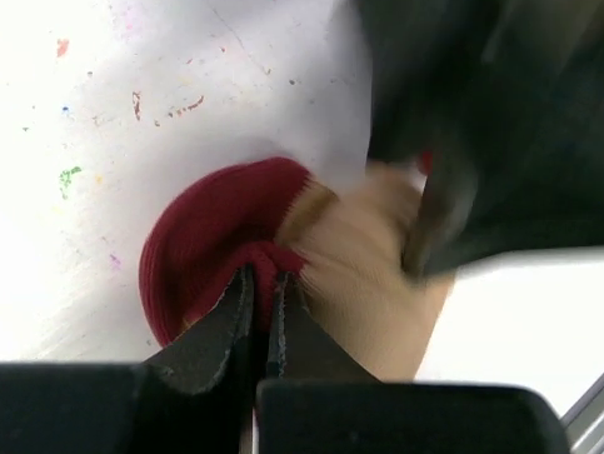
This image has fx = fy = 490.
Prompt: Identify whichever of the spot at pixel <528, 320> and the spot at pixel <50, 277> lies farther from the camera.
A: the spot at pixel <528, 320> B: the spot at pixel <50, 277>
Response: A

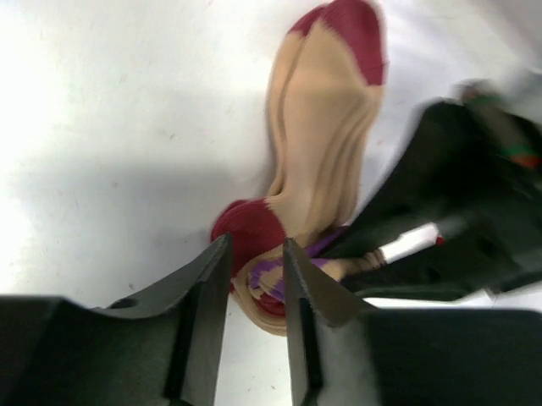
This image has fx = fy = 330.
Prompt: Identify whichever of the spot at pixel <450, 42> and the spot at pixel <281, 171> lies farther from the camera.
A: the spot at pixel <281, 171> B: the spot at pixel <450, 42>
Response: B

